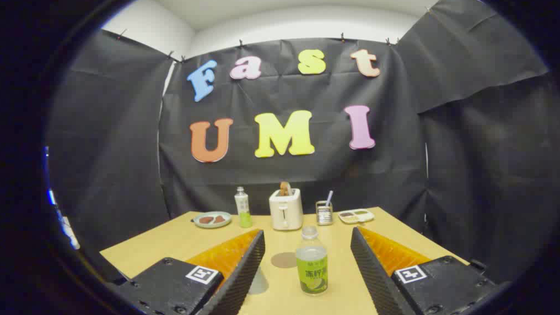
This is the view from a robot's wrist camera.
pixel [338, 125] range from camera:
0.922 metres.
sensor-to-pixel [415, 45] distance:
0.661 metres.
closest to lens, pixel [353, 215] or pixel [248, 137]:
Pixel [353, 215].
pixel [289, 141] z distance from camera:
0.952 metres.
